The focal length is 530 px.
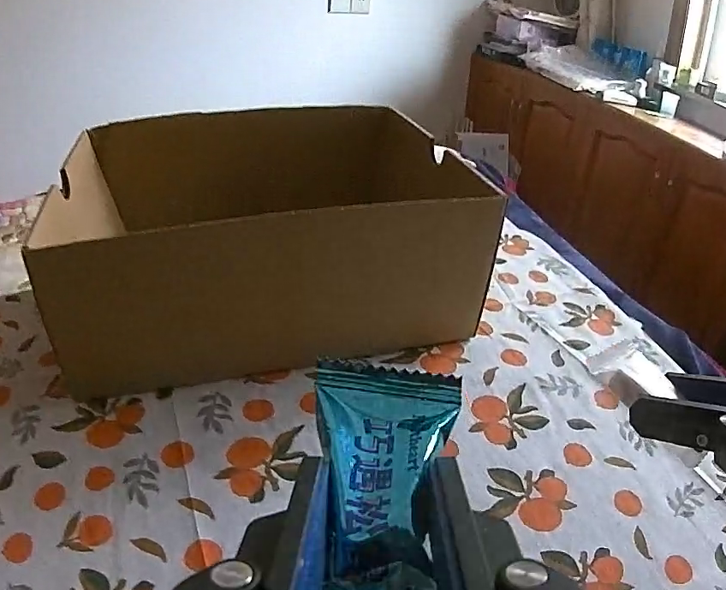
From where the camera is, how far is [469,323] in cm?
39.2

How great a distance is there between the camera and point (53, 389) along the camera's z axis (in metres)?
0.325

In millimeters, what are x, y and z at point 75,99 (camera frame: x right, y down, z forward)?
(-1081, -755, 1679)

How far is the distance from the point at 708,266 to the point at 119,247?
147.2 cm

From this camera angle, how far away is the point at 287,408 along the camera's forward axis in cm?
33.3

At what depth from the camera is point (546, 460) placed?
307 mm

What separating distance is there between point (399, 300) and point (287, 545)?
275 mm

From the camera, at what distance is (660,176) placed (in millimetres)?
1354

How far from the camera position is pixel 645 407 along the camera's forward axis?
192 millimetres

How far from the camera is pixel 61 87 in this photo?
1.626 m

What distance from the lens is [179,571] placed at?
229mm

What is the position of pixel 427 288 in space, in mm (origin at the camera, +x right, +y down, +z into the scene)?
(44, -5, 357)

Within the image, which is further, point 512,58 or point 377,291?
point 512,58

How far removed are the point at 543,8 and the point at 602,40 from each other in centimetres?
48.9

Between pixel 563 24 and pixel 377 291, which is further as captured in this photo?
pixel 563 24

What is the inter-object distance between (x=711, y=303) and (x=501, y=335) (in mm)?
1210

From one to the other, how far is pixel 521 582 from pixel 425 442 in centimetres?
5.2

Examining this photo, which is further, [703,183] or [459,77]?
[459,77]

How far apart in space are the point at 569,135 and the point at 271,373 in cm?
168.2

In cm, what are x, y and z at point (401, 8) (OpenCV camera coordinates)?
(14.6, -118.6, 194.3)

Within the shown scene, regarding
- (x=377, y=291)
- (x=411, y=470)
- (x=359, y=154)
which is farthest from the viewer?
(x=359, y=154)

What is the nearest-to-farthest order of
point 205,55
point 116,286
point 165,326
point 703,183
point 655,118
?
point 116,286 < point 165,326 < point 703,183 < point 655,118 < point 205,55

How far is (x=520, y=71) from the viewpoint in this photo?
6.146ft
